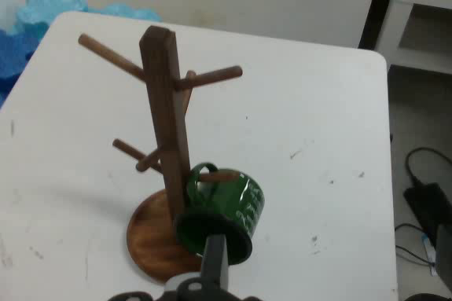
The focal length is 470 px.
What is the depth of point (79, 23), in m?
0.88
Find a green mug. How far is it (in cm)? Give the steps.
Position in the image: (228, 207)
Edge pixels: (189, 204), (256, 224)
Size in pixels = sqrt((256 - 189)^2 + (224 - 204)^2) = 70 px
Physical size ≈ 7.6 cm
Distance from the camera = focal length * physical size / size in pixels = 470 * 7.6 / 70 = 51.0 cm
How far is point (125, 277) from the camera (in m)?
0.59
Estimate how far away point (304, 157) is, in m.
0.72
